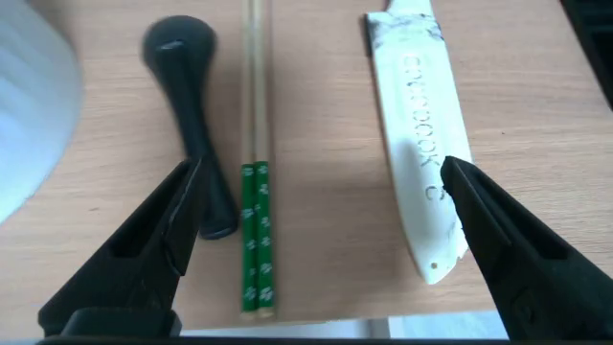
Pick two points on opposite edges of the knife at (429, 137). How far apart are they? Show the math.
True span ≈ 4.4 cm
Opposite edges: (387, 147), (466, 130)
Span in pixels = sqrt((466 - 387)^2 + (147 - 130)^2) = 81 px
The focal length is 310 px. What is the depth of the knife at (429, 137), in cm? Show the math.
Distance from the camera = focal length * true span / span in pixels = 310 * 4.4 / 81 = 16.8 cm
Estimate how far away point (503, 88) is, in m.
0.198
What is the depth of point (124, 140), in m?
0.180
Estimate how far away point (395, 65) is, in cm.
18.8
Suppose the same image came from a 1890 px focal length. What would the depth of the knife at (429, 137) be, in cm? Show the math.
Distance from the camera = focal length * true span / span in pixels = 1890 * 4.4 / 81 = 102.7 cm
